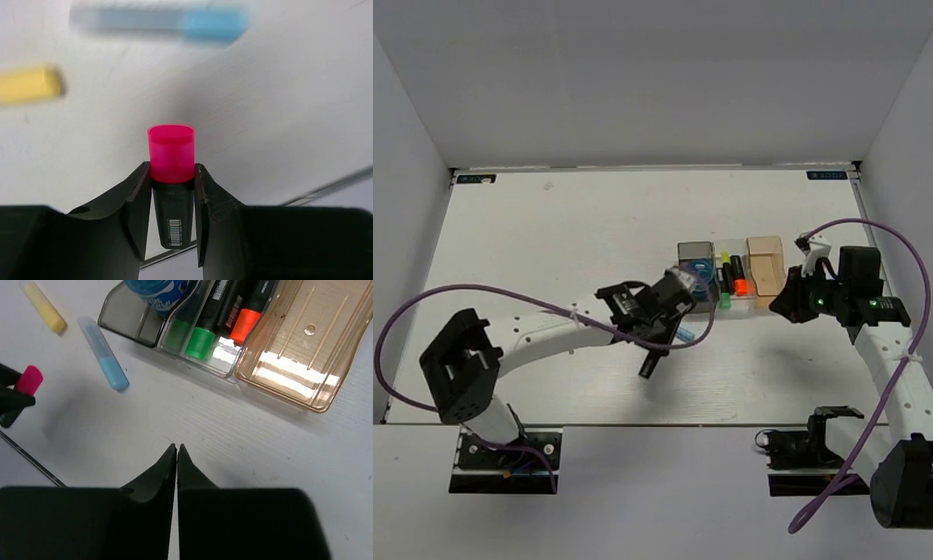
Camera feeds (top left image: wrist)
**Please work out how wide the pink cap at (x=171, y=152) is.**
About 2.6 centimeters.

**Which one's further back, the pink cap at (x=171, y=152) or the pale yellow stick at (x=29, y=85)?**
The pale yellow stick.

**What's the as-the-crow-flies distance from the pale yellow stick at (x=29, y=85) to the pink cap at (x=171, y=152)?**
About 12.6 centimeters.

